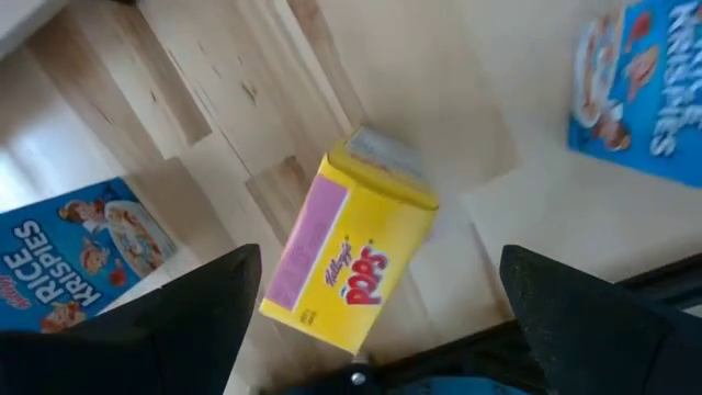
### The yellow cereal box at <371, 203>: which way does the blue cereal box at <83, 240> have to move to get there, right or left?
Right.

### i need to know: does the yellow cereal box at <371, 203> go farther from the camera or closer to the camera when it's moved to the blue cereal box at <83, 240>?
Farther.

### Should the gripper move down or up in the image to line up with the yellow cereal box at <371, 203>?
Up.

